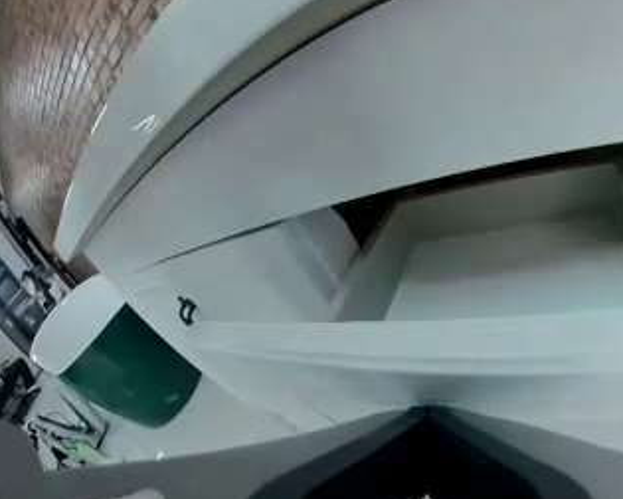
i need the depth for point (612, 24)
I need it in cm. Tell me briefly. Looking through the camera, point (612, 24) is about 5.9 cm away.
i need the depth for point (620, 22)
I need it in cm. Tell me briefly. Looking through the camera, point (620, 22) is about 5.7 cm away.
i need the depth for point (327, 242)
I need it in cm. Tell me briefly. Looking through the camera, point (327, 242) is about 25.9 cm away.
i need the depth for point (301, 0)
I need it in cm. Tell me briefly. Looking through the camera, point (301, 0) is about 10.4 cm away.
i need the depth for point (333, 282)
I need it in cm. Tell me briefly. Looking through the camera, point (333, 282) is about 26.1 cm away.
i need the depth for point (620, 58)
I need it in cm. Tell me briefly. Looking through the camera, point (620, 58) is about 6.4 cm away.
